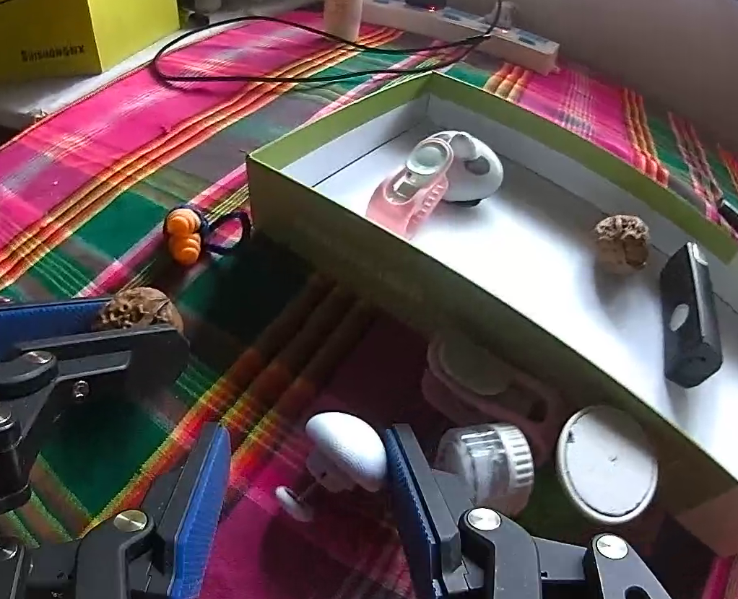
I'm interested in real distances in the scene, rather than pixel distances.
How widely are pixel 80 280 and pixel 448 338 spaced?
14.6cm

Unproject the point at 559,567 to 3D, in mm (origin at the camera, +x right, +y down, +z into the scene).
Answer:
(38, 49, 68)

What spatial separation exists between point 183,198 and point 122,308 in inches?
3.59

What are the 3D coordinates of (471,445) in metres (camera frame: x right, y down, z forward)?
(0.027, 0.037, 0.109)

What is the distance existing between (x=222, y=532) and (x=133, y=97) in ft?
0.974

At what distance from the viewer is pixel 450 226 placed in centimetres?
19.6

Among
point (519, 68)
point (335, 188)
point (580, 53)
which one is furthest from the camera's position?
point (580, 53)

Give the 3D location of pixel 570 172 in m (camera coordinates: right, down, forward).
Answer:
(0.114, -0.070, 0.224)

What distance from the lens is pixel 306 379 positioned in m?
0.141

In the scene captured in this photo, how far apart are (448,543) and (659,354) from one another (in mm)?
148

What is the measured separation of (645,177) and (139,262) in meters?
0.249

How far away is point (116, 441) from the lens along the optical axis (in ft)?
0.384

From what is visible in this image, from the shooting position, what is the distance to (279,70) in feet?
0.986

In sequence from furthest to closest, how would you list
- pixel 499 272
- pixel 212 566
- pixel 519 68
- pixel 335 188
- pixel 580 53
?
pixel 580 53 → pixel 519 68 → pixel 335 188 → pixel 499 272 → pixel 212 566

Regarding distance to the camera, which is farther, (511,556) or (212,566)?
(212,566)

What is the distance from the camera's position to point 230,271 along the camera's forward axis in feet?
0.547

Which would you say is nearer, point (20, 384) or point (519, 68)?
point (20, 384)

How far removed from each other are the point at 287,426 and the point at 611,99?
1.493 ft

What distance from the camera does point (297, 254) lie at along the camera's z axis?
17.2 centimetres

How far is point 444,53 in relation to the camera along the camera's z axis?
37.2 centimetres

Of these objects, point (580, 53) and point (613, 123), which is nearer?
point (613, 123)

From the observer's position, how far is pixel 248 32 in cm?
37.1

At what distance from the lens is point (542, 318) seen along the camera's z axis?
0.168 metres
